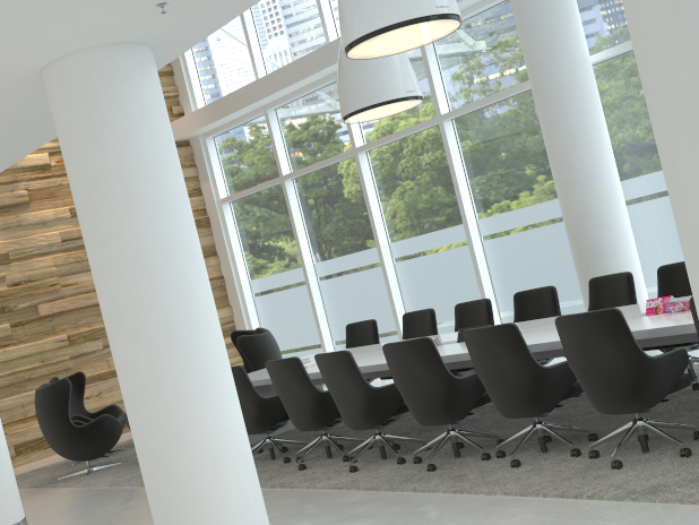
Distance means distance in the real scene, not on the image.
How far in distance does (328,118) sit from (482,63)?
2.81m

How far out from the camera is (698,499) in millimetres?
5140

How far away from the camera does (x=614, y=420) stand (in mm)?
7497

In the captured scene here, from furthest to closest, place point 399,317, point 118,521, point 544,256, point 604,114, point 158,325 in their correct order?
point 399,317 → point 544,256 → point 604,114 → point 118,521 → point 158,325

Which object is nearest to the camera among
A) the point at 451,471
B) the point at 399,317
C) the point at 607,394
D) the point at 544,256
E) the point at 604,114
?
the point at 607,394

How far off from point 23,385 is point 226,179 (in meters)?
4.69

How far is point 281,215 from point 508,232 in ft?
13.8

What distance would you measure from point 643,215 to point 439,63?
11.0 feet

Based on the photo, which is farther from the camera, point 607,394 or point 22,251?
point 22,251

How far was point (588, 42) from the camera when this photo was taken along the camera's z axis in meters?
11.4

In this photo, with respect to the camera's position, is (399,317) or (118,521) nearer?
(118,521)

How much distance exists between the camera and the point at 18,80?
5818mm

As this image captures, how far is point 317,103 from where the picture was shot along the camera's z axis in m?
14.7

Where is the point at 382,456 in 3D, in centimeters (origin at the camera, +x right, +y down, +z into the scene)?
(26, 155, 799)

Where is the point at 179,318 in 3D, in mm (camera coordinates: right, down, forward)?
(-954, 314, 5562)

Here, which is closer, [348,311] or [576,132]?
[576,132]

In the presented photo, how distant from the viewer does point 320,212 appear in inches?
589

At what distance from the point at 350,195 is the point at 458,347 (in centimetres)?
662

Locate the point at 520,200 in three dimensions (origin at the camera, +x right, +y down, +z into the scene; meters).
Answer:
(2.08, -0.74, 12.45)

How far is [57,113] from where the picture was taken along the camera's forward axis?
5.66 metres

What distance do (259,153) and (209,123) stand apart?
892 millimetres

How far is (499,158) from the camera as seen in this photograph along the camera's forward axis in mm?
12577

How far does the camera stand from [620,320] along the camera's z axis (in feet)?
19.6
